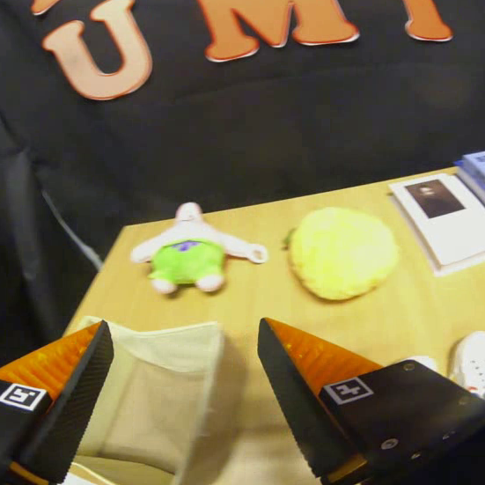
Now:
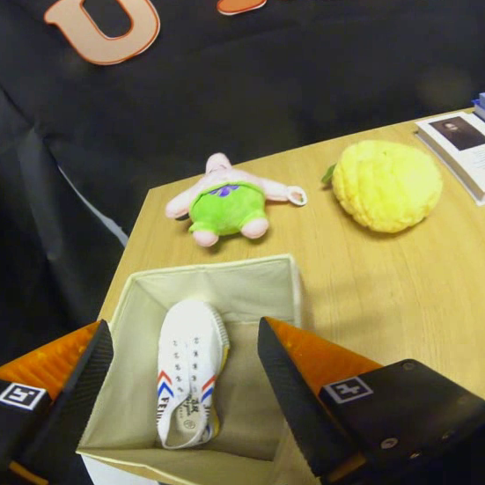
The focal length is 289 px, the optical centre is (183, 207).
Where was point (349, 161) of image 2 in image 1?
[307, 230]
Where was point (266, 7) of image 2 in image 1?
[256, 55]
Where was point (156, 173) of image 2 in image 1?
[135, 209]
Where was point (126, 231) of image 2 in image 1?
[100, 261]
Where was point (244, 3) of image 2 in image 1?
[234, 51]
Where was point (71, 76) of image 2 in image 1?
[64, 105]
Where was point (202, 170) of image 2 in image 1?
[173, 216]
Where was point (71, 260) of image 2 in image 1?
[46, 280]
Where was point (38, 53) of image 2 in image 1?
[35, 77]
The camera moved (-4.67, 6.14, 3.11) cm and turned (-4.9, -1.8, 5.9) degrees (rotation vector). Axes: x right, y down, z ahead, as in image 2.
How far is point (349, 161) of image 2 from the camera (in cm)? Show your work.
In image 1: (307, 230)
Lens distortion: too large to triangulate
Depth ≈ 40.3 cm
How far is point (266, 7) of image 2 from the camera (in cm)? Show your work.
In image 1: (256, 55)
Lens distortion: too large to triangulate
Depth ≈ 47.7 cm
